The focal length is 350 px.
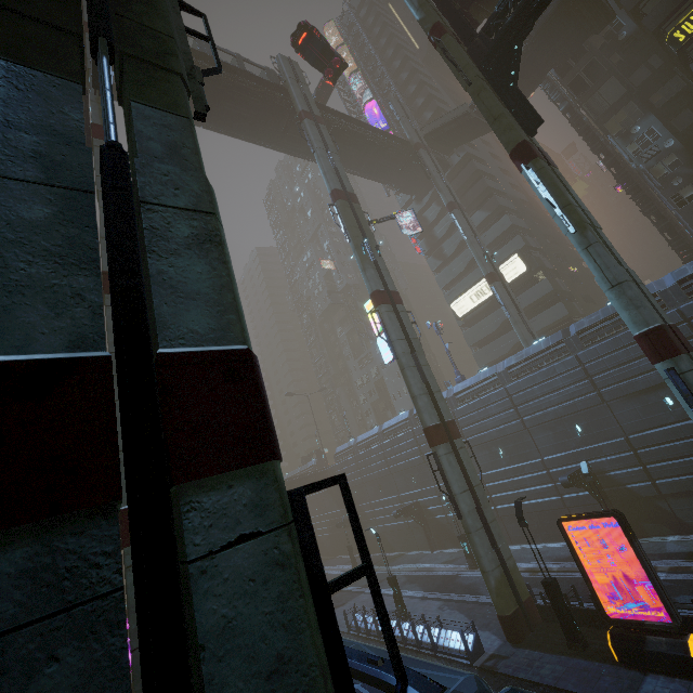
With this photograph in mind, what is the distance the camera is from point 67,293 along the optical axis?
2816 mm

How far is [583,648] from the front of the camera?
13727 mm

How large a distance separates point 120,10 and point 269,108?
3171 cm

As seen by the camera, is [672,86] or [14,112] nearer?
[14,112]

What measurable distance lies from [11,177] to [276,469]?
11.4 ft

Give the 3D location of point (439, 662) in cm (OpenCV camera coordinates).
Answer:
(448, 1529, 1678)

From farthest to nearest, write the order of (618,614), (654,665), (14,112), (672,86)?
(672,86) > (618,614) > (654,665) > (14,112)

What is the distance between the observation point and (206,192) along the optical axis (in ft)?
13.6

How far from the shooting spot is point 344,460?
4809cm

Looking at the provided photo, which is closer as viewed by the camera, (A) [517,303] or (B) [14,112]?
(B) [14,112]

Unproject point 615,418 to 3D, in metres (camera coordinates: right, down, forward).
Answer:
(17.87, 4.78, 23.02)

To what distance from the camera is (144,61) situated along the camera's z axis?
4.74 metres

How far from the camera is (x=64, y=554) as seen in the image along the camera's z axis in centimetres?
211

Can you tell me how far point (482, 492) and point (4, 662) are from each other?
20067 mm

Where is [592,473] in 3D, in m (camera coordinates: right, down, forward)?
(16.84, 8.70, 23.69)

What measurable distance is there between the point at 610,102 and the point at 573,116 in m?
3.87

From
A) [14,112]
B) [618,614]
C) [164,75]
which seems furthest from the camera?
[618,614]

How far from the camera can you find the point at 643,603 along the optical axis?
1545 centimetres

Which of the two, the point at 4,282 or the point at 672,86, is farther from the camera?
the point at 672,86

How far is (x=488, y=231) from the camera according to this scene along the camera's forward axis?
137 ft

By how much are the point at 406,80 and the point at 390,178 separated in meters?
20.4

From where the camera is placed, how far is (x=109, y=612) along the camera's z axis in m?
2.09

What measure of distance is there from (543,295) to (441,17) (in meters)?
27.2
